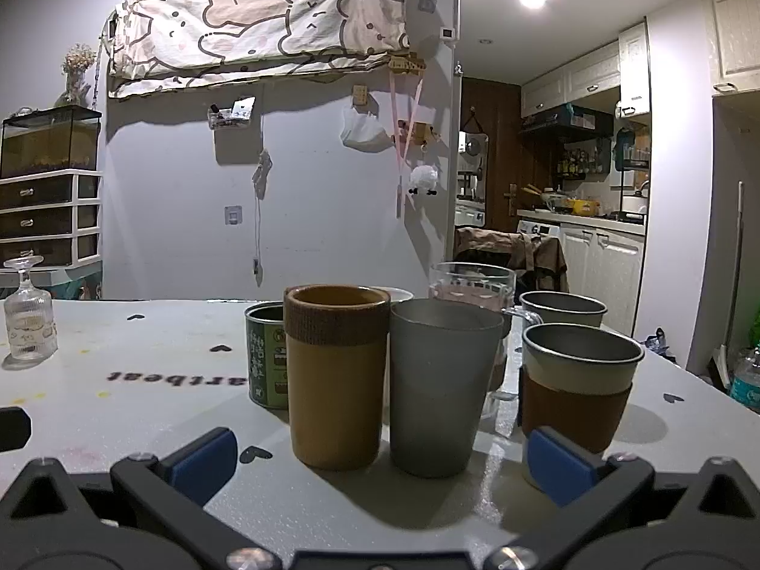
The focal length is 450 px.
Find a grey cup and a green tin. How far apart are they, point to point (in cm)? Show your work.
Grey cup: at (442, 343), depth ≈ 26.2 cm
Green tin: at (260, 364), depth ≈ 37.6 cm
Gap in the image plane ≈ 14.3 cm
Depth gap = 37.6 − 26.2 = 11.4 cm
Straight-line distance = √(gap in the image plane² + depth gap²) = √(14.3² + 11.4²) = 18.3 cm
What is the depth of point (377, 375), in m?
0.292
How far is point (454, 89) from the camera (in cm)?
123.1
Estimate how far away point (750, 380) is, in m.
1.177
